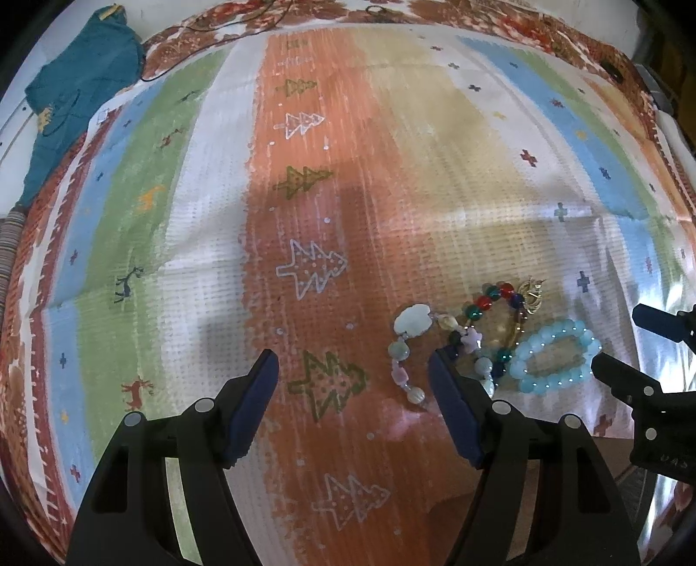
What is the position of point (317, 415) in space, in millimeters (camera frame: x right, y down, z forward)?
(-18, 67, 128)

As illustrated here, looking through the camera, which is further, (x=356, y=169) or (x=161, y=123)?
(x=161, y=123)

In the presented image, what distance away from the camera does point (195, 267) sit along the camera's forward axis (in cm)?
15.3

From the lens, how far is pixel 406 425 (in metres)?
0.13

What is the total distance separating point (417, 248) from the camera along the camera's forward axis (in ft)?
0.52

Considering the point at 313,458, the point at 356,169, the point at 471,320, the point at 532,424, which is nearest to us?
the point at 532,424

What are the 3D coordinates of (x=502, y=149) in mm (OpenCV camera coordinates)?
(127, -116, 179)

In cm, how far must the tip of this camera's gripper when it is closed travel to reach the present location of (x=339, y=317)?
2.5

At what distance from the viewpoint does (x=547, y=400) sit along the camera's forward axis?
0.412 feet

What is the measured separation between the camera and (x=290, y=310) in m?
0.15

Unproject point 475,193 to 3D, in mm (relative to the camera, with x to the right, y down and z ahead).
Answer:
(86, -66, 165)

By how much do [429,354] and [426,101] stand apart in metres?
0.22

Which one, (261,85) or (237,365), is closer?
(237,365)

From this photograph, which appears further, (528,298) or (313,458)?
(528,298)

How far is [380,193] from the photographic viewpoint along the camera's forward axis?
16.8cm

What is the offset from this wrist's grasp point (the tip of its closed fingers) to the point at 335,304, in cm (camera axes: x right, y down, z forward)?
(-0.9, -2.5, 1.8)

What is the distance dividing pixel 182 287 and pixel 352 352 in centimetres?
11.6

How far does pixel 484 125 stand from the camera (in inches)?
7.44

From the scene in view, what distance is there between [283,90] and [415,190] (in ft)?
0.59

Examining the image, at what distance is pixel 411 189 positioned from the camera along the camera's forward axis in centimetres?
16.8

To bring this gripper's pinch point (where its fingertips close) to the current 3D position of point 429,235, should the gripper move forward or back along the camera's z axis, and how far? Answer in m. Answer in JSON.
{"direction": "forward", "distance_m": 0.028}

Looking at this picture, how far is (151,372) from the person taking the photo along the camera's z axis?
132mm

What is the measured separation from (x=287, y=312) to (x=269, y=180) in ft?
0.32

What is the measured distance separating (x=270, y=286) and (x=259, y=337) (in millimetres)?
31

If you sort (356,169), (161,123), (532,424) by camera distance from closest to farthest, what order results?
(532,424)
(356,169)
(161,123)

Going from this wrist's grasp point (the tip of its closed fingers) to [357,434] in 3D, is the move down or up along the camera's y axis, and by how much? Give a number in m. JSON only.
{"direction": "down", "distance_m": 0.042}

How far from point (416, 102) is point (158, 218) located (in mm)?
244
